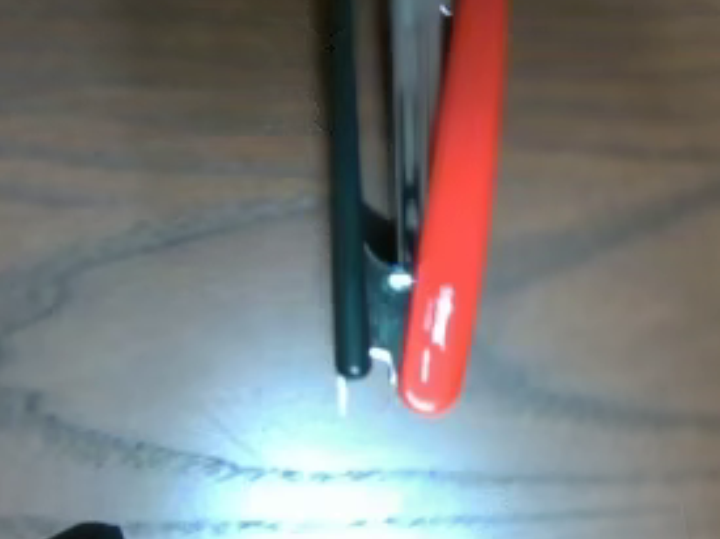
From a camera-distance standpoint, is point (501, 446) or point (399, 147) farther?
point (501, 446)

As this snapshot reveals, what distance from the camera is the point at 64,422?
216 millimetres

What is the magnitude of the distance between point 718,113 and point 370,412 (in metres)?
0.120

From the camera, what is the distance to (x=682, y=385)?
0.739 feet

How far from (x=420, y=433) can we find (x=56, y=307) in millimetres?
91

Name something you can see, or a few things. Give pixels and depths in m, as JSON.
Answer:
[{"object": "red stapler", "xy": [441, 194], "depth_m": 0.190}]

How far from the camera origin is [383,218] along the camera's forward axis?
0.209 meters

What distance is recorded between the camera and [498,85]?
18.8 centimetres

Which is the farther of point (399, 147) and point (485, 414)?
point (485, 414)

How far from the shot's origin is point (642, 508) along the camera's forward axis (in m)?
0.231

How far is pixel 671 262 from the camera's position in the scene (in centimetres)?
21.9

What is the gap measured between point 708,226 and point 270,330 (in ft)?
0.386

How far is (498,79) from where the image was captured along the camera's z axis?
7.40 inches

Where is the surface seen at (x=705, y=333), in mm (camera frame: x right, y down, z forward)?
(95, 18, 223)

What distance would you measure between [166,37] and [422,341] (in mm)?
89

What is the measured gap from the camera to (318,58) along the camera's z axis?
0.672 feet

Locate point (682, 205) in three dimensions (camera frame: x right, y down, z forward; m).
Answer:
(0.086, -0.017, 0.216)
